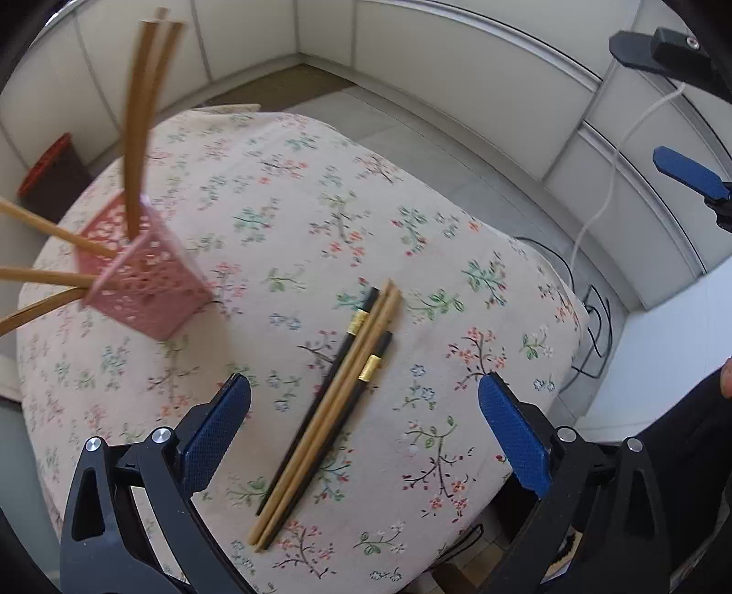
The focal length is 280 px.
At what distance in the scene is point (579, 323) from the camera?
22.0 centimetres

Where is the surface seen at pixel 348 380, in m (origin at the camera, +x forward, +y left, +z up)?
(0.190, 0.013, -0.057)

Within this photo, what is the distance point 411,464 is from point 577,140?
64.1 cm

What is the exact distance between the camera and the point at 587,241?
53.7cm

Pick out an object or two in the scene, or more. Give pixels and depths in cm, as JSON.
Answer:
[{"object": "pink perforated holder", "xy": [142, 279], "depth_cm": 13.7}, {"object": "floral tablecloth", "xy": [297, 197], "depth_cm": 25.9}]

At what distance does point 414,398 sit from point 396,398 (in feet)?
0.041

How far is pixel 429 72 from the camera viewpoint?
56.2cm

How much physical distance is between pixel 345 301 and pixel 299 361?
0.189 ft

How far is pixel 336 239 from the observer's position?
24.1 cm

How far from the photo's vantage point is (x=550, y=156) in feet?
1.561

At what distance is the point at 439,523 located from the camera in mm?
152

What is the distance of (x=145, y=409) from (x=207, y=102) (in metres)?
1.173

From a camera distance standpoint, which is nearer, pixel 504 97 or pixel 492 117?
pixel 504 97

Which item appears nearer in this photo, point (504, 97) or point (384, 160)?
point (384, 160)

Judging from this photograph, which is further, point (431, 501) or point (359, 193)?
point (359, 193)

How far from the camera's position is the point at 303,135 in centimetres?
30.1

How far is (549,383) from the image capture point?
0.198m

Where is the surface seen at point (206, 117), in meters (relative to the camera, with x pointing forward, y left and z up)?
(0.310, 0.242, 0.274)
